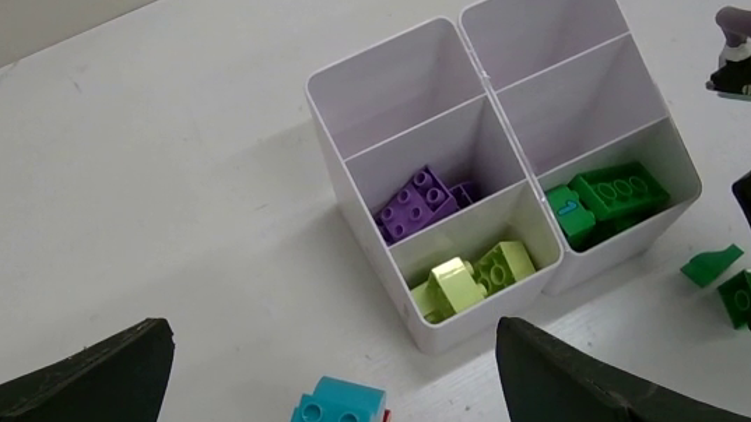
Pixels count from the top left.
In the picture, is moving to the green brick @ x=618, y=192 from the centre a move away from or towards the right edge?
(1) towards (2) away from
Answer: 1
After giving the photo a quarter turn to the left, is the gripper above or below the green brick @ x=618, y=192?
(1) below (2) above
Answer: 1
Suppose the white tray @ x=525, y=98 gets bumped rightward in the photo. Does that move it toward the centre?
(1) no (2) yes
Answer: 1
